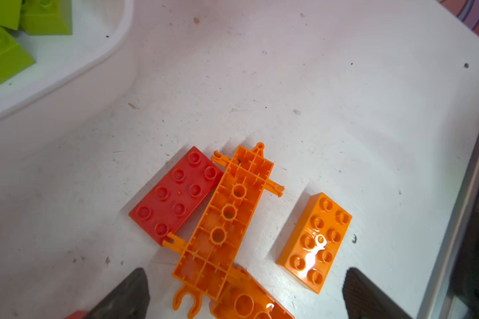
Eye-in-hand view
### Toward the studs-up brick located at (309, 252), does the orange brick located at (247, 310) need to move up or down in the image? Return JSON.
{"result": "up"}

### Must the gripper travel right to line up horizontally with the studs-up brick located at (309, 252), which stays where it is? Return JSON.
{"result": true}

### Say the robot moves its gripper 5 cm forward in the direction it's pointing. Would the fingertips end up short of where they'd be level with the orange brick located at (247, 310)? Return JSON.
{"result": false}

